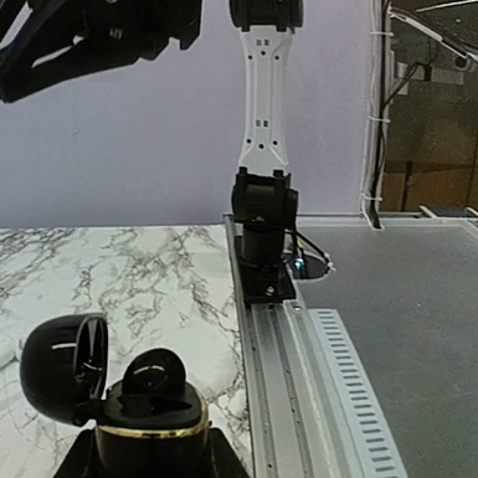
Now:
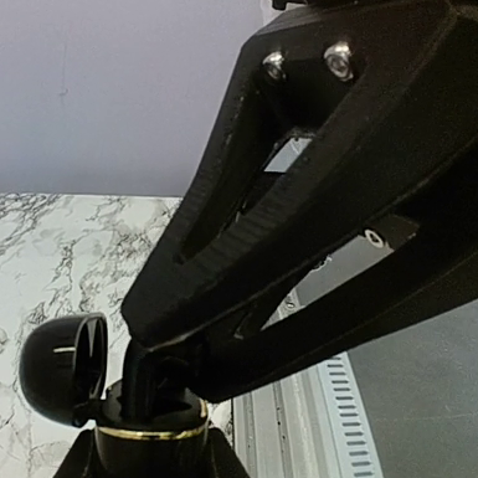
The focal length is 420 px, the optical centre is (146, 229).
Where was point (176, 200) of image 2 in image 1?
[186, 228]
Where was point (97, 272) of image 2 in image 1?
[114, 290]
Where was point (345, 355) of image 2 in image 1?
[351, 345]
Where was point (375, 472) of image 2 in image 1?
[390, 446]
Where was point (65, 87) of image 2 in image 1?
[77, 127]
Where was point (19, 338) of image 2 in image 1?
hidden
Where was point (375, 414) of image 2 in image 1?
[386, 396]
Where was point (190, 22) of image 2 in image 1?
[190, 61]
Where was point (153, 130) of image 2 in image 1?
[161, 164]
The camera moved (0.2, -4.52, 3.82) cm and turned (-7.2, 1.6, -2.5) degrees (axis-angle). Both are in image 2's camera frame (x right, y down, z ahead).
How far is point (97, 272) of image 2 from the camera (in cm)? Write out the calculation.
Same point in image 1: (114, 290)
Lens distortion: small
With the camera's turn undone = (114, 290) rotated by (7.2, -1.6, 2.5) degrees = (101, 235)
Parallax in y = 235 − 272 = -37 px
Pixels from centre = 235 − 229 = 6 px
Depth = (focal length × move down − pixels from centre × move ahead) ÷ parallax = (420 × (-4.52) − 6 × 3.82) ÷ (-37) = (-1898.4 − 22.92) ÷ (-37) = -1921.32 ÷ (-37) = 51.9 cm
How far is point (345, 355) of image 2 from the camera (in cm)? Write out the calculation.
Same point in image 1: (351, 345)
Lens distortion: too large to triangulate
Depth by eye ≈ 39.5 cm
